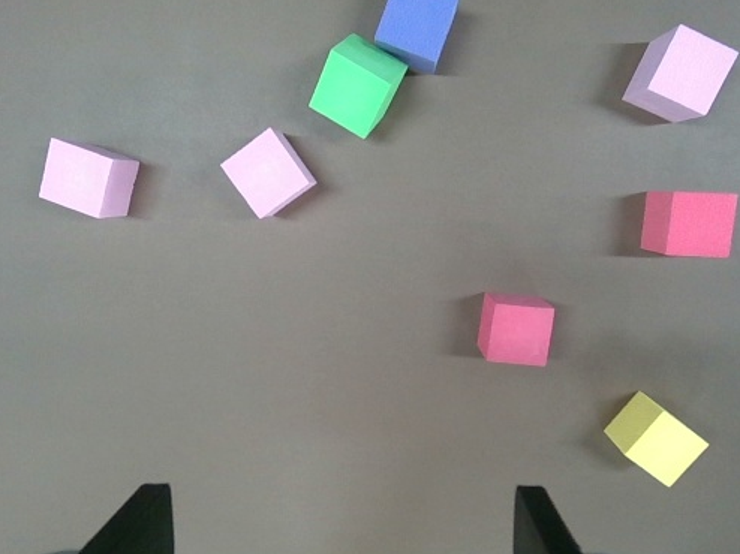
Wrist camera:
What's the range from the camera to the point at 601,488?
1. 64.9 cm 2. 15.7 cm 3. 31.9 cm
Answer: 1.
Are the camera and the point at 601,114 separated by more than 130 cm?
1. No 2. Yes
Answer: 1.
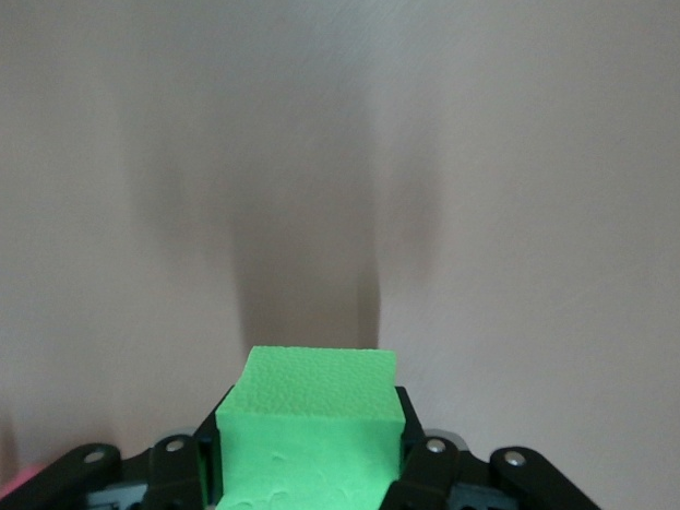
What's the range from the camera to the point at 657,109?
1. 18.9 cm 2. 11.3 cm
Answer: 1.
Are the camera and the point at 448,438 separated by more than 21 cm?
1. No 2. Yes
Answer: 1.
